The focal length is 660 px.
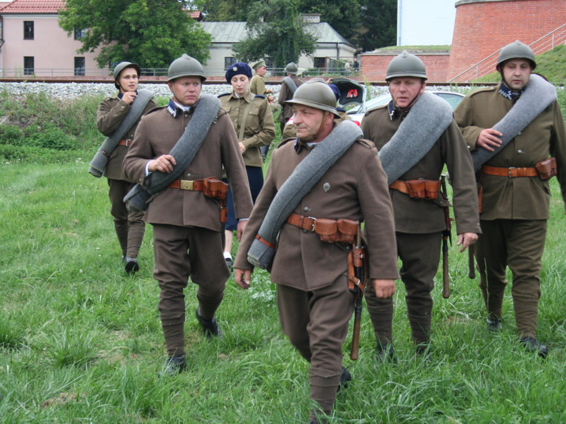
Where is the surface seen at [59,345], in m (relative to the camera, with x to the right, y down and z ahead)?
(-1.62, 0.97, 4.78)

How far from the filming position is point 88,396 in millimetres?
4107

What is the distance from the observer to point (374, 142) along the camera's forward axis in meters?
4.88

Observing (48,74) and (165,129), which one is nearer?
(165,129)

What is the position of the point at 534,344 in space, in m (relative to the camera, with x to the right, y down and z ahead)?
(1.83, 0.97, 4.75)

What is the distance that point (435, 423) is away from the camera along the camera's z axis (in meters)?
3.68

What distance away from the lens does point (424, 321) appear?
4.78 metres

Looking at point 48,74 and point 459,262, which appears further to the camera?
point 48,74

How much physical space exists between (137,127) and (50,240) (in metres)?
4.02

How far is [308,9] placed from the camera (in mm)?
60416

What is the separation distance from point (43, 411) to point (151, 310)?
212cm

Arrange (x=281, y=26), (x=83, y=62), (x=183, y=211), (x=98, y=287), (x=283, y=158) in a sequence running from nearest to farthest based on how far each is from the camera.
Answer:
1. (x=283, y=158)
2. (x=183, y=211)
3. (x=98, y=287)
4. (x=281, y=26)
5. (x=83, y=62)

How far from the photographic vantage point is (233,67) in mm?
7456

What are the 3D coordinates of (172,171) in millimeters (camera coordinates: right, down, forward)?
(-823, -298, 4880)

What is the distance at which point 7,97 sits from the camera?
2108 centimetres

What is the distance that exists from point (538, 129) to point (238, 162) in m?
2.29

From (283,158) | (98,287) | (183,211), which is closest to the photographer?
(283,158)

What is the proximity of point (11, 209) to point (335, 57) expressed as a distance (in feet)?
158

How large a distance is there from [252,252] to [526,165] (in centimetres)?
230

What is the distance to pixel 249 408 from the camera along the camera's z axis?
4.06 meters

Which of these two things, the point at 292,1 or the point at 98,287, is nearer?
the point at 98,287

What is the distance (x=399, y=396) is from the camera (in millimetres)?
3854

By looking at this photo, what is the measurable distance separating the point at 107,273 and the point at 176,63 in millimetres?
3156
